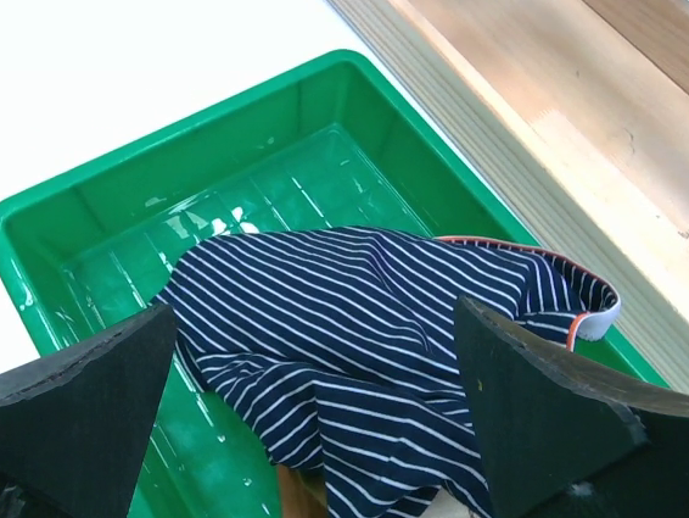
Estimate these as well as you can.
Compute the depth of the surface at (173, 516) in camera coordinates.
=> Its depth is about 22.6 centimeters.
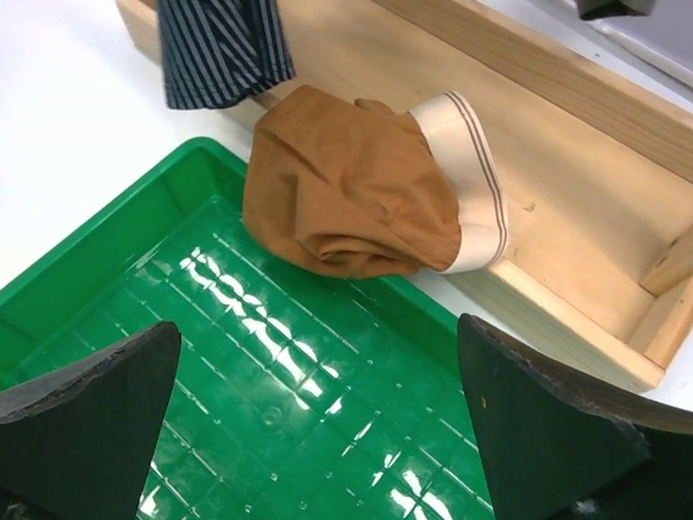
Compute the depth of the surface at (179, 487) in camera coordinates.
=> Its depth is about 31.4 centimeters.
